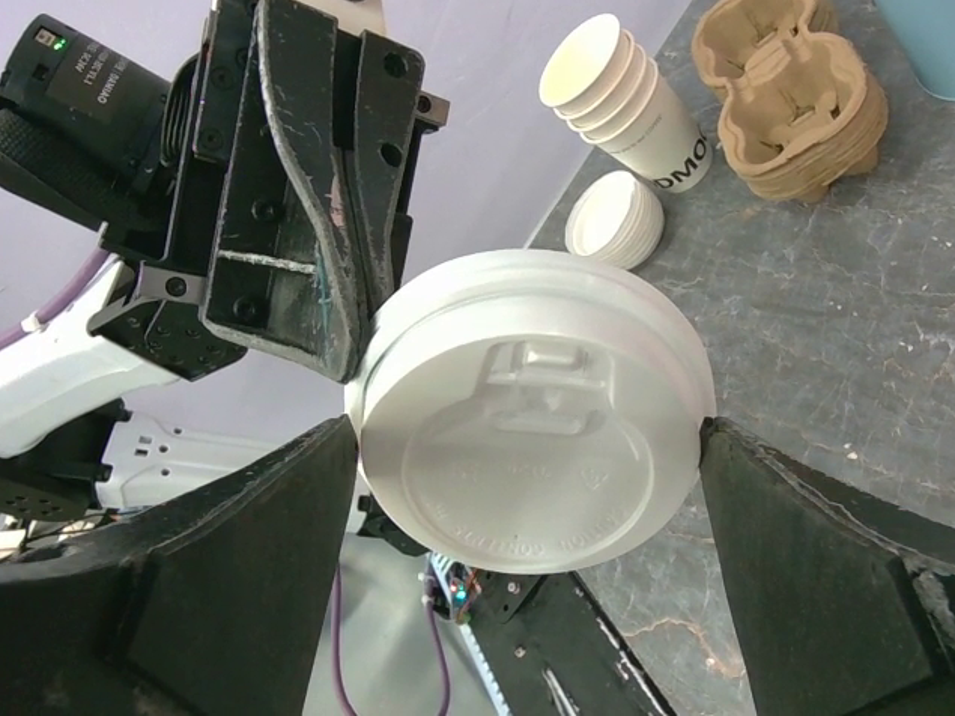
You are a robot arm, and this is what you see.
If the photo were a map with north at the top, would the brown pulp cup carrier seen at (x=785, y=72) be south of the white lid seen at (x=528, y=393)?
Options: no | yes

no

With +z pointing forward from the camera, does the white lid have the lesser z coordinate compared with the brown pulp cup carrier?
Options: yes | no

yes

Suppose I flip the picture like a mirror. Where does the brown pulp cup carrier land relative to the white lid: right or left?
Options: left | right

left

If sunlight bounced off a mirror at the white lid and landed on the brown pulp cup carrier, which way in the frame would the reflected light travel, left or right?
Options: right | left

right

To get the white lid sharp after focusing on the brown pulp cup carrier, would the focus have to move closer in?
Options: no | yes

yes

